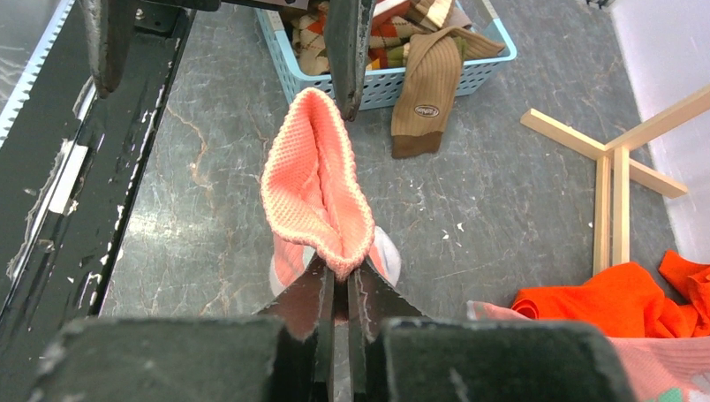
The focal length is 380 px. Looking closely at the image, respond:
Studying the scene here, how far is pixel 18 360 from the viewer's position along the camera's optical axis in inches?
11.33

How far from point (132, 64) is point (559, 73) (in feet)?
2.02

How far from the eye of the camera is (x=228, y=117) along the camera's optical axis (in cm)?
42.3

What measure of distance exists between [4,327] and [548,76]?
733 mm

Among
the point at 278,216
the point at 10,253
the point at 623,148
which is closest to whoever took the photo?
the point at 278,216

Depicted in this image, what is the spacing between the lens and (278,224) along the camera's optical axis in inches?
4.86

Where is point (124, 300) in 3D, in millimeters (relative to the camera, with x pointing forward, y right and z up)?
(325, -201, -87)

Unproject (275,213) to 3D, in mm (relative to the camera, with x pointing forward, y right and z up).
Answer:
(125, -26, -4)

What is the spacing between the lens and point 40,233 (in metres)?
0.32

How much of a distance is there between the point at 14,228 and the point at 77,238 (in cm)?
4.8

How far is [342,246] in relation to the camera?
0.12 meters

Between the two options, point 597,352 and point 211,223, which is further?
point 211,223

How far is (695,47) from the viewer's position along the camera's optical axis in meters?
0.61

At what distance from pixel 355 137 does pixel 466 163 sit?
0.15 meters

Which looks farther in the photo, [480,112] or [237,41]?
[480,112]

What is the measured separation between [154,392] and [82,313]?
0.36m

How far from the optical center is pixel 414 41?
0.41 m

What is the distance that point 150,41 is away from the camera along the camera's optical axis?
16.85 inches

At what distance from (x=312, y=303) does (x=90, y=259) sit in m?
0.33

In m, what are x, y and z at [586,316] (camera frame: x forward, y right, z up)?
(0.408, 0.247, -0.124)

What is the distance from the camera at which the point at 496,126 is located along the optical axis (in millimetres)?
537

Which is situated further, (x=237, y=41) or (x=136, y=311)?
(x=237, y=41)

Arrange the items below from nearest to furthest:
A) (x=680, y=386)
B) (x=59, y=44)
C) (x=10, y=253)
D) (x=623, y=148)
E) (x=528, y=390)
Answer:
(x=528, y=390), (x=680, y=386), (x=10, y=253), (x=59, y=44), (x=623, y=148)
